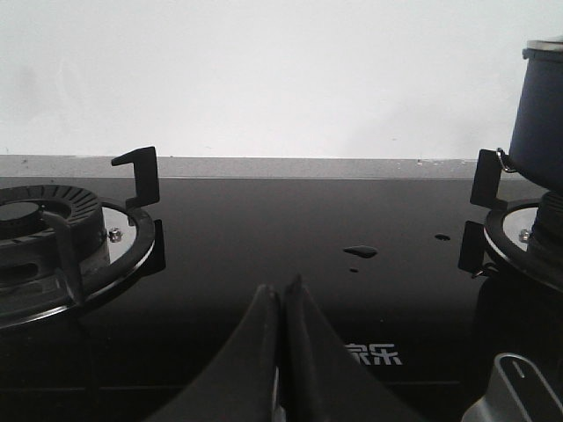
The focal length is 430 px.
Depth estimate for the surface at (98,294), please.
27.2 centimeters.
Tell me the distance from the camera to the surface at (85,105).
Looks like 53.3 centimeters.
If you measured from the camera, how much farther would the surface at (40,114) be than the surface at (200,380)?
By about 46.9 centimeters.
How far away does the surface at (266,127) sit from the point where this was shot?
Close to 55.4 centimeters.
Between the surface at (40,114) and the surface at (98,294), what's the distance?
approx 35.7 centimeters
Which one is less deep in the scene, the surface at (62,76) or the surface at (95,255)?
It's the surface at (95,255).
